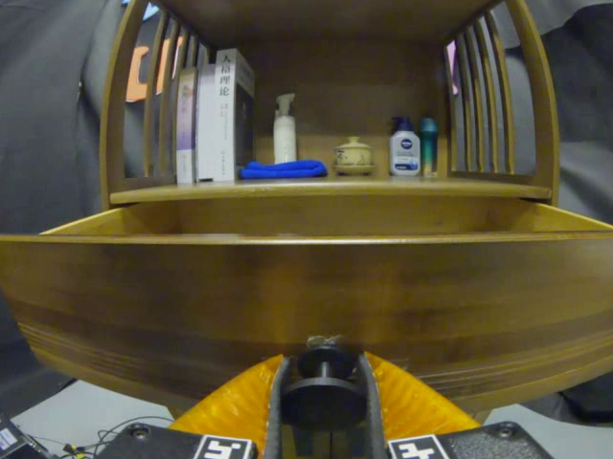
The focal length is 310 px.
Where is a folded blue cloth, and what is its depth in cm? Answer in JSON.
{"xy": [283, 169], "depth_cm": 49.4}
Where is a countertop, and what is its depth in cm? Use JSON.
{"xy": [330, 190], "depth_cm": 29.8}
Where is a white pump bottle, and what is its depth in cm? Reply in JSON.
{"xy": [284, 132], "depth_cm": 57.2}
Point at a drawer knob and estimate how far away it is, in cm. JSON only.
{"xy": [323, 389], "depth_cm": 10.2}
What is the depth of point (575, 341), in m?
0.146
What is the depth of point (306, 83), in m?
0.588
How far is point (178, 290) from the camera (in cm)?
13.7
